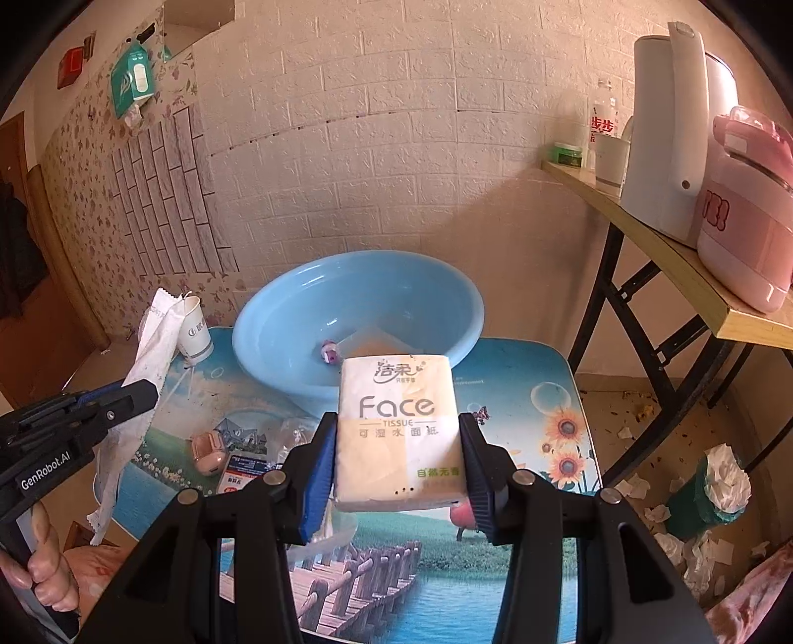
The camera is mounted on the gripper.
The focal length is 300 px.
Does the Face tissue pack located at [397, 434] fall short of being as close to the camera as the white paper cup located at [609, 148]?
Answer:
No
If a background remover erased everything farther away than the nearer of the Face tissue pack located at [397, 434] and the white paper cup located at [609, 148], would the Face tissue pack located at [397, 434] survive?
Answer:
Yes
If the items were listed from top to bottom as they appear in the image, would the Face tissue pack located at [397, 434] come after the white paper cup located at [609, 148]?
Answer:
Yes
After a quarter turn counterclockwise, is the white paper cup located at [609, 148] above or below the Face tissue pack located at [397, 434]?
Answer:
Above
